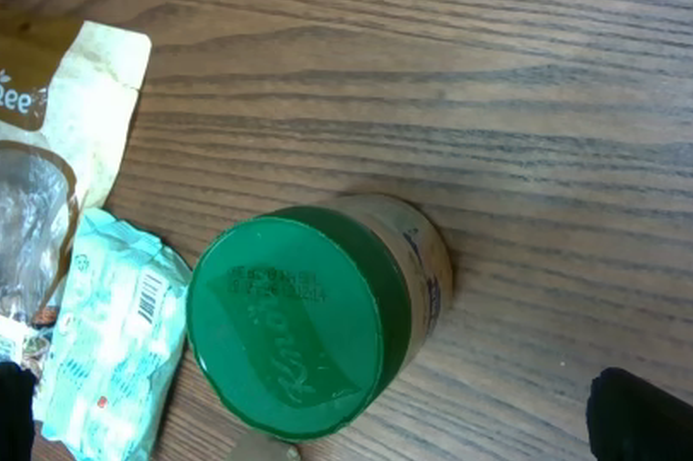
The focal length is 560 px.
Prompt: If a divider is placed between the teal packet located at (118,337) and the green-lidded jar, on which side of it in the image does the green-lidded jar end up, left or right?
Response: right

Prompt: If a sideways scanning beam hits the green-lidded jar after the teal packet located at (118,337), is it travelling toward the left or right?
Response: right

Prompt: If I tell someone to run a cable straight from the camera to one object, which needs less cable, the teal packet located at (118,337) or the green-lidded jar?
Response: the green-lidded jar

